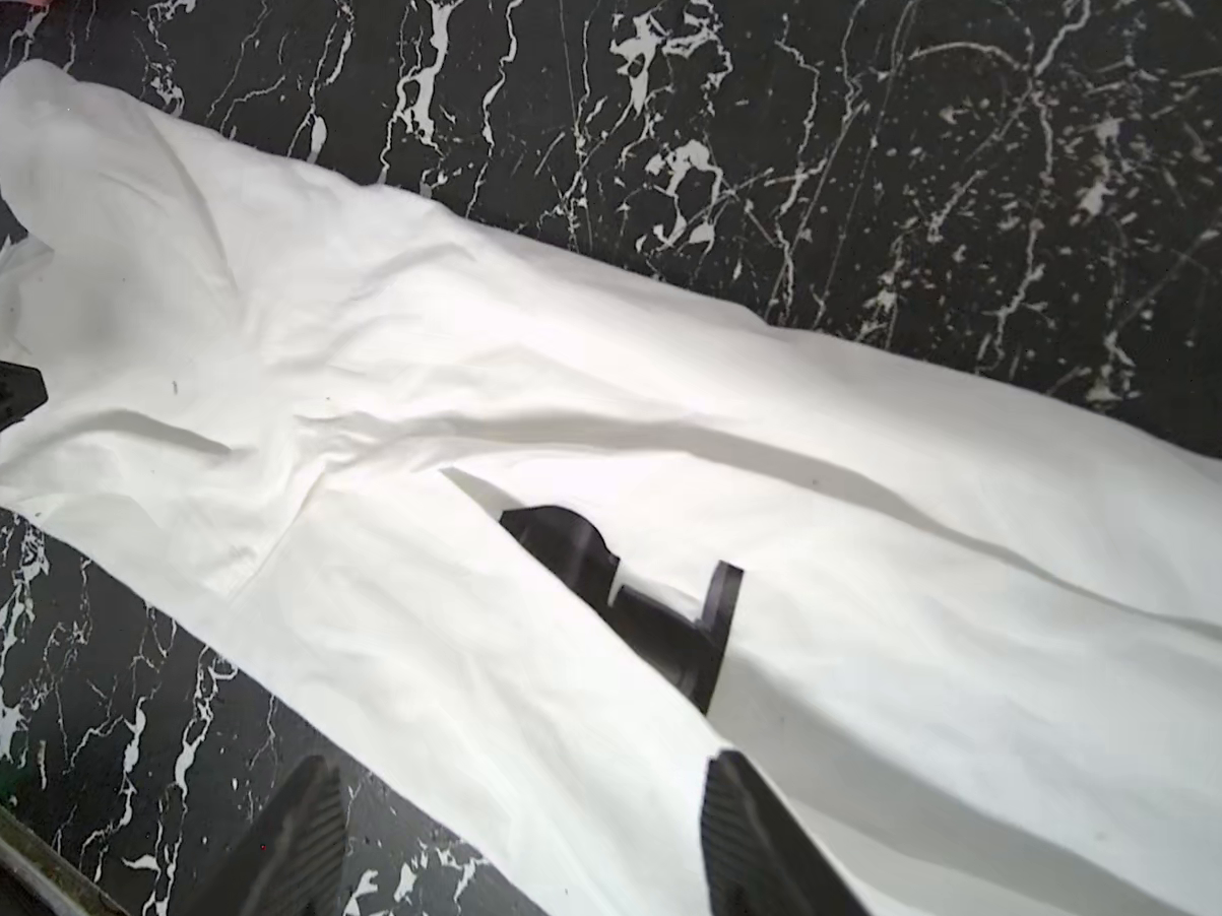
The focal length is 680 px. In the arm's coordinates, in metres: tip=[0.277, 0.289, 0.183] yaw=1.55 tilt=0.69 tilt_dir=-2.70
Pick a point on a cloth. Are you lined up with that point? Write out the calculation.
Cloth: pixel (1124, 696)
Going straight down, the gripper lands at: (686, 613)
Gap right in the picture ~ 0.130 m
Gap up in the picture ~ -0.016 m
Picture right, in the arm's axes = (cos(yaw), sin(yaw)) = (cos(1.55), sin(1.55)) = (0.021, 1.000)
Picture up, in the arm's axes = (-sin(yaw), cos(yaw)) = (-1.000, 0.021)
Move = gap right * picture right + gap up * picture up = 0.130 * (0.021, 1.000) + (-0.016) * (-1.000, 0.021) = (0.019, 0.130) m
Target = tip + move = (0.277, 0.289) + (0.019, 0.130) = (0.296, 0.419) m
Distance to move = sqrt(0.019**2 + 0.130**2) = 0.131 m
Lined up (within 0.02 m)? 0.131 >= 0.02, so no
